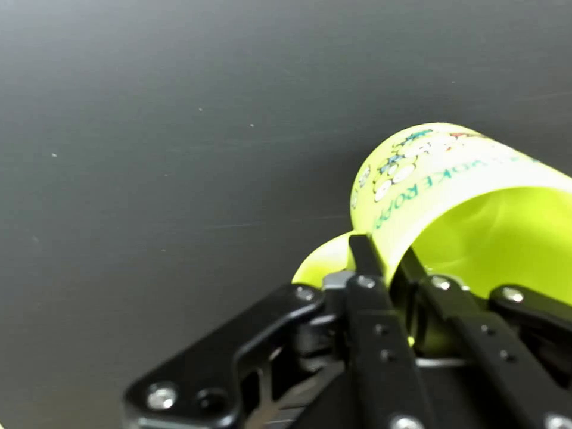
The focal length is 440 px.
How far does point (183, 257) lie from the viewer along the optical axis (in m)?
0.332

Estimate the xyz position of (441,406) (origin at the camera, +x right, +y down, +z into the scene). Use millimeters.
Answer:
(30, 37, 83)

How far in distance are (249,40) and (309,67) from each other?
1.49 inches

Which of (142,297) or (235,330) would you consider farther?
(142,297)

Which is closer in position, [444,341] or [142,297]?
[444,341]

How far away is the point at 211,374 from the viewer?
91mm

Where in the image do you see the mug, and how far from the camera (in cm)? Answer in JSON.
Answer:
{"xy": [430, 167], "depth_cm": 15.6}

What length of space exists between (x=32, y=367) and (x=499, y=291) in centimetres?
42.9

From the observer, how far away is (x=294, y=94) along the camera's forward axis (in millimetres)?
264

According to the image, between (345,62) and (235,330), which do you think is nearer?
(235,330)

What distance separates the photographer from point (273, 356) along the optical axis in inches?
4.20

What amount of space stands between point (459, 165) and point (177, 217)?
0.714ft

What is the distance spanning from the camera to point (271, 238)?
314 mm

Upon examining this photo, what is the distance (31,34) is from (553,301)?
0.989 feet

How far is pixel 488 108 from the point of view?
25.3cm

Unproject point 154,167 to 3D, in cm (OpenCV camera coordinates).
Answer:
(-8.9, -3.2, 30.0)

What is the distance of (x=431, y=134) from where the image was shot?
0.599 feet

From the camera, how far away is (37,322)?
383mm
